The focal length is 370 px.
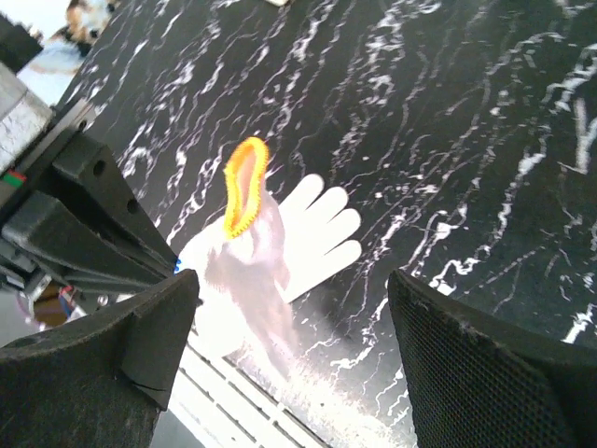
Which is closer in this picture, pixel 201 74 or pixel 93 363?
pixel 93 363

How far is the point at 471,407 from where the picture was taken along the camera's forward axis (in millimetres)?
78

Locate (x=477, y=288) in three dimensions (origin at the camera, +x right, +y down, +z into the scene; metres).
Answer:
(0.178, 0.061, 0.364)

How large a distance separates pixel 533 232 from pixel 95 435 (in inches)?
15.57

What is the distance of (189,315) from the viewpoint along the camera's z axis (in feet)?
0.446

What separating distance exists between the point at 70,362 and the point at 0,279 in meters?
0.175

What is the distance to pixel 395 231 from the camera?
1.325 ft

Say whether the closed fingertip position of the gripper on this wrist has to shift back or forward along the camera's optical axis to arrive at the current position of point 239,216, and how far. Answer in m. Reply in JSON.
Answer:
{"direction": "forward", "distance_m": 0.043}

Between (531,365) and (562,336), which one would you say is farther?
(562,336)

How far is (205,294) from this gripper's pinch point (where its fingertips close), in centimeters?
10.1

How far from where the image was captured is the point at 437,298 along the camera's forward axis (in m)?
0.107

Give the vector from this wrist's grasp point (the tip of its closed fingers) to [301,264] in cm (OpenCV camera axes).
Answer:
(0.5, 2.3, 28.2)

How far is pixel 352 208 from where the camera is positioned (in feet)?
1.393

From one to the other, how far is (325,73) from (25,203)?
0.412 metres

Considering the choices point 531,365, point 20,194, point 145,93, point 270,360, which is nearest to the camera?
point 531,365

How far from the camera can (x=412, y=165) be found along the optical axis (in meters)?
0.413

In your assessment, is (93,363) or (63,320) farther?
(63,320)

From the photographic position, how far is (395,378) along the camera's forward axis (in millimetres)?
372

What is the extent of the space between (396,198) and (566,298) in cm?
18.6

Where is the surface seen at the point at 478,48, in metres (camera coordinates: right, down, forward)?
(0.206, -0.207, 0.417)

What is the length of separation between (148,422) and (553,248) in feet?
1.252

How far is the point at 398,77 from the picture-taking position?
1.450 feet

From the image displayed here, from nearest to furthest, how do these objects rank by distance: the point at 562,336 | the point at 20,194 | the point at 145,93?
the point at 20,194 → the point at 562,336 → the point at 145,93

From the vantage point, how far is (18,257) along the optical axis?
0.160 m

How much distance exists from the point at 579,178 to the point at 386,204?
18.7 centimetres

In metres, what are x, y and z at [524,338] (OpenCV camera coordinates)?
(0.048, 0.024, 0.078)

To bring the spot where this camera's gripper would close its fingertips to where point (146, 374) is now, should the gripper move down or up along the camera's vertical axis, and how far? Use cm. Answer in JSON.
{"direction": "down", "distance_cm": 2.0}
